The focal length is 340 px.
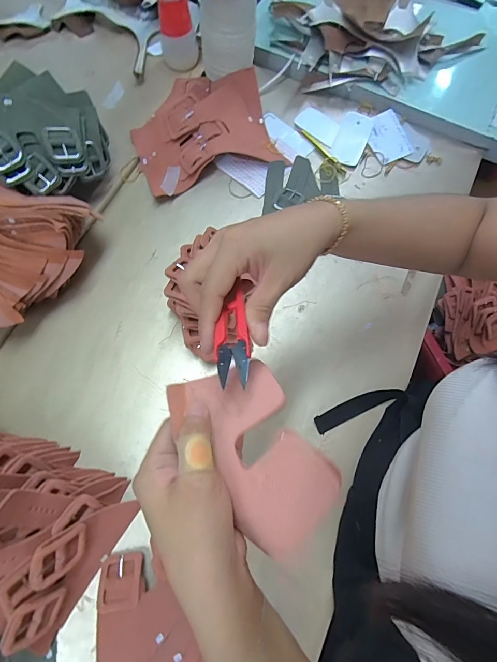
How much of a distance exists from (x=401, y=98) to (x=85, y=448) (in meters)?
0.75

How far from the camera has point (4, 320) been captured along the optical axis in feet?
1.40

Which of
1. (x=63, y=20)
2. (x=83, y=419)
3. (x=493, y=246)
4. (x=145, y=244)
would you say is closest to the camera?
(x=493, y=246)

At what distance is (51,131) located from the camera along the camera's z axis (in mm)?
453

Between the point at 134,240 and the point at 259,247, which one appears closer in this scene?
the point at 259,247

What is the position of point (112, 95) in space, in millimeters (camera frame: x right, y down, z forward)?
(-243, -420, 614)

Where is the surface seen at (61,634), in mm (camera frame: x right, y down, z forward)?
(-202, 327, 372)

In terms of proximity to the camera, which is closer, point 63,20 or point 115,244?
point 115,244

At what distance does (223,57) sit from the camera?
0.55 meters

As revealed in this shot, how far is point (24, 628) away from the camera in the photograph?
329 millimetres

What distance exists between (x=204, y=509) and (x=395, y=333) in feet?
1.28

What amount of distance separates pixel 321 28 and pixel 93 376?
0.67 metres

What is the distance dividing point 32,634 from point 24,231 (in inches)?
16.84

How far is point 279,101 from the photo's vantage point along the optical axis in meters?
0.62

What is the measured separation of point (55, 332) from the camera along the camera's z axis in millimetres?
479

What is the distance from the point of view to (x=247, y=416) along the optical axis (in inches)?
9.50

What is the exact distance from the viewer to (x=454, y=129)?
1.956ft

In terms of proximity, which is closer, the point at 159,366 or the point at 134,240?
the point at 159,366

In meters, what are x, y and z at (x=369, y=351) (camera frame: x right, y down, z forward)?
(0.171, 0.029, 0.488)

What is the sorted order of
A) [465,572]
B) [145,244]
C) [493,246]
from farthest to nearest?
[145,244] → [493,246] → [465,572]

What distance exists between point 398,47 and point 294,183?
0.30 metres

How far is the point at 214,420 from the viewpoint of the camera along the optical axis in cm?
24.1

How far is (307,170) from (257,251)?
0.41 m
